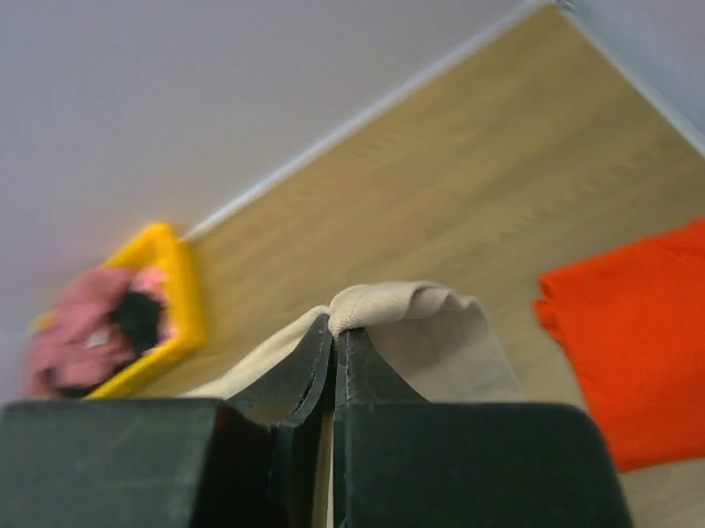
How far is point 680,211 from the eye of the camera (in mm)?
452

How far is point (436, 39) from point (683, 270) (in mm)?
442

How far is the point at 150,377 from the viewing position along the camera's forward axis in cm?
72.4

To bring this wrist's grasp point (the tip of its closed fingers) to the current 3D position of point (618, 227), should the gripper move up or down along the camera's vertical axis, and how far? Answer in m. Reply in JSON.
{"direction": "up", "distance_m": 0.063}

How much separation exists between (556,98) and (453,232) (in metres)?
0.221

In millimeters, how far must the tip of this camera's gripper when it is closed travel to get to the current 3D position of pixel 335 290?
473

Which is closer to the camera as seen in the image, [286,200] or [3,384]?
[286,200]

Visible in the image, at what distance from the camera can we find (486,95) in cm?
61.3

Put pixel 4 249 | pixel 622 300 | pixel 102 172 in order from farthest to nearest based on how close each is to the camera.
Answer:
1. pixel 4 249
2. pixel 102 172
3. pixel 622 300

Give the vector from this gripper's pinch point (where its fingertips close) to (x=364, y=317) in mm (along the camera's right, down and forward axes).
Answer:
(8, -4, -20)

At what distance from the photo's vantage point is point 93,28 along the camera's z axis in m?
0.483

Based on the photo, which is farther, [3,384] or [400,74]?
[3,384]

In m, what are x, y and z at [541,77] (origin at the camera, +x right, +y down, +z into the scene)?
(0.252, -0.256, 0.581)

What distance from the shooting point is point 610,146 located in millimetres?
508

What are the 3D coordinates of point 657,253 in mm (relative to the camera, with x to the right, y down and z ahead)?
(297, -13, 423)

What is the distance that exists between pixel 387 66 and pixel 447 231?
27.0 cm

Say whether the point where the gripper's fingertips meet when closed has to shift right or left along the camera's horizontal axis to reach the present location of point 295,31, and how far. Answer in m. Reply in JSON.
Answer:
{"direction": "left", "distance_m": 0.070}

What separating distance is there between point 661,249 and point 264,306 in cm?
51.2

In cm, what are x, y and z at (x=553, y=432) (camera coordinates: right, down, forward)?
(1.5, 1.2, 3.2)

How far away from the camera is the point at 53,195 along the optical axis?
65.6 centimetres

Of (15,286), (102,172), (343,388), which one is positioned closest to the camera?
(343,388)

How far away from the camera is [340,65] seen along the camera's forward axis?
2.021 feet

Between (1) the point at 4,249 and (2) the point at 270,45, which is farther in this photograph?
(1) the point at 4,249

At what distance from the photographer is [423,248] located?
57.9cm

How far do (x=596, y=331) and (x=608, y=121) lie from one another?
265 mm

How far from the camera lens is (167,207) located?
0.749 meters

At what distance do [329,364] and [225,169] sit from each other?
675 mm
